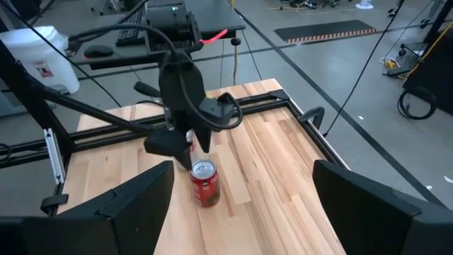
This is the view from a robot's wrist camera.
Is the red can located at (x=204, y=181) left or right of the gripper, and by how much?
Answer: left: 0.054 metres
